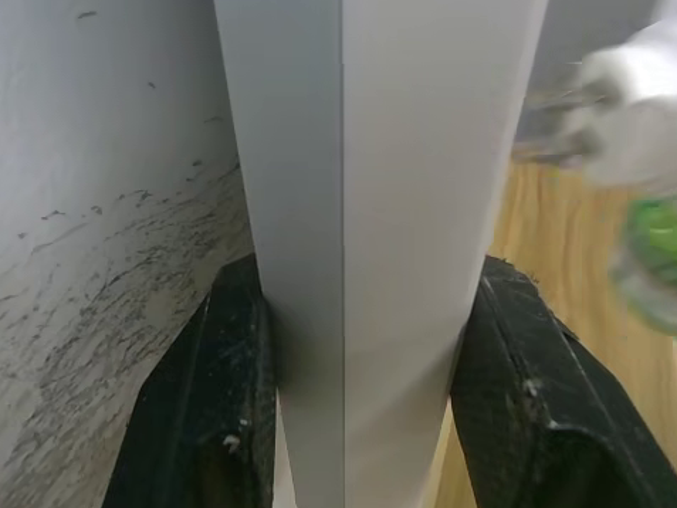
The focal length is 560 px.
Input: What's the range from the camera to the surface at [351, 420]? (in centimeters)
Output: Estimated at 8.8 cm.
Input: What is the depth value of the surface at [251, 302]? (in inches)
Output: Depth: 2.9 in.
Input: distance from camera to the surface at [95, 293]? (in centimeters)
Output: Maybe 8.7 cm.
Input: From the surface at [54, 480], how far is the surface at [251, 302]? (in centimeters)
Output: ~5.4 cm
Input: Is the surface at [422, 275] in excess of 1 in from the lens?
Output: Yes.
